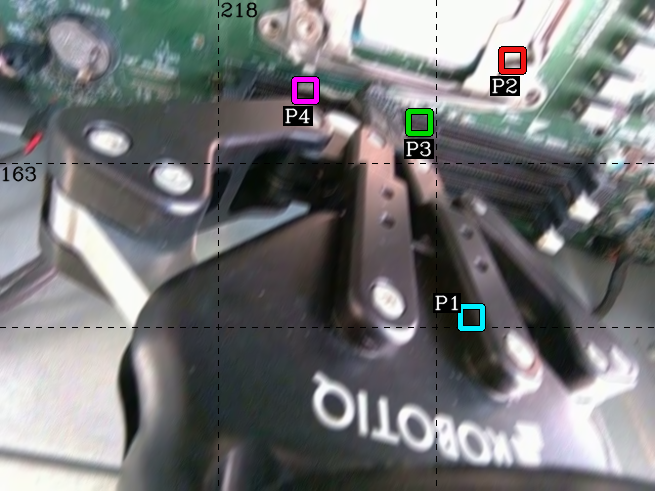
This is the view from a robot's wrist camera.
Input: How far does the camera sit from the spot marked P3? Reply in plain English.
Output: Around 5.9 in.
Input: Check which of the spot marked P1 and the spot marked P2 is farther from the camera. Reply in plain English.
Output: The spot marked P2, by depth.
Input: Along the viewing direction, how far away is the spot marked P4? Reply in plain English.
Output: 5.8 in or so.
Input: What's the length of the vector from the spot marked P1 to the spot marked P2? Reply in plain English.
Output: That's roughly 3.9 in.
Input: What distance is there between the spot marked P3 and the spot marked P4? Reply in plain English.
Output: ~1.7 in
